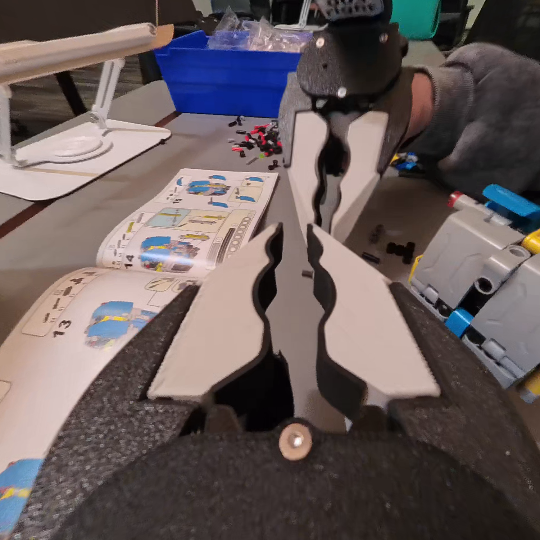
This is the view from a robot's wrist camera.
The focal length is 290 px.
- Give the depth of the spot at pixel <339, 273> relative to the camera. (in m) Digits only.
= 0.098
- Give the depth of the spot at pixel <290, 11> relative to the camera. (in m) Digits only.
= 2.429
- Give the depth of the spot at pixel <300, 212> relative to the camera. (in m) Digits only.
= 0.203
- Give the depth of the spot at pixel <257, 300> relative to the camera. (in m) Digits only.
= 0.090
- Give the depth of the spot at pixel <289, 35> relative to the camera. (in m) Digits only.
= 0.528
- Give the depth of the spot at pixel <280, 57> relative to the camera. (in m) Digits only.
= 0.428
- Give me the range from the camera to the spot at pixel <323, 48>. (in m) Digits only.
= 0.192
- what's the real distance the spot at pixel <257, 300> to the spot at pixel <290, 11>
(in m) Digits only.
= 3.294
